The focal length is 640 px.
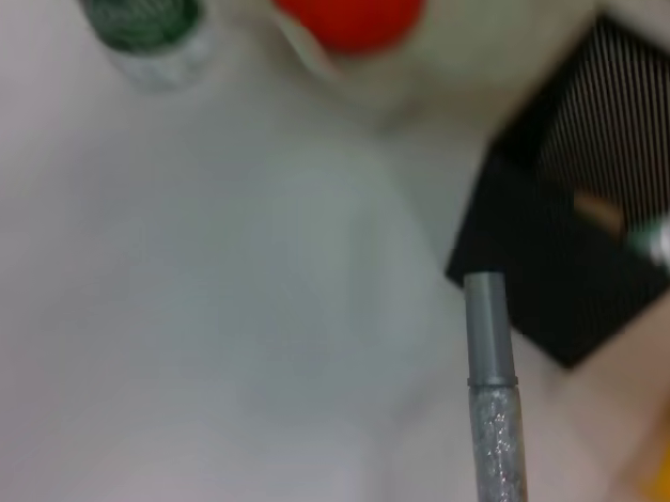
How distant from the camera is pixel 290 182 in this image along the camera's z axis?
33.9 centimetres

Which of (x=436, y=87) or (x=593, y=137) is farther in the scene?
(x=436, y=87)

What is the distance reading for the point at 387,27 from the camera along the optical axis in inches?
13.16

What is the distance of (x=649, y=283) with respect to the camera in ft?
0.690

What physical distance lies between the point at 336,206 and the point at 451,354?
9.4 centimetres

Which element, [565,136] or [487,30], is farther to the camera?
[487,30]

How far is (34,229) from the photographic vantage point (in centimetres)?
32.9

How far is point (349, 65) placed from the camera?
0.353 meters

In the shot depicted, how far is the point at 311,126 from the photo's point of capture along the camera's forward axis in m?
0.351

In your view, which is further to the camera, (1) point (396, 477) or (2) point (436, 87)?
(2) point (436, 87)

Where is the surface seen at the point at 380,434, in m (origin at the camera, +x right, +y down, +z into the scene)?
(0.021, 0.082, 0.290)

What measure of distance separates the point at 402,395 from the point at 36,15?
29.9 centimetres

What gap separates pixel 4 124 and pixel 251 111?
0.432ft

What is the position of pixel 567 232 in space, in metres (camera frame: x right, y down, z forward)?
(0.079, -0.006, 0.219)

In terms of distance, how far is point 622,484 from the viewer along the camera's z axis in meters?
0.282

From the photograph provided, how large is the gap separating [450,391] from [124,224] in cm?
18.0

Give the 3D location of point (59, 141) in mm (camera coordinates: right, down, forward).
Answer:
(-146, -58, 348)

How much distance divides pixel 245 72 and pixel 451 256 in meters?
0.162

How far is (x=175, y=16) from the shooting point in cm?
32.7

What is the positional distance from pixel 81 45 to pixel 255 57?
9.9 centimetres

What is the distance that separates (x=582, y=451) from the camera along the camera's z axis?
0.288 m
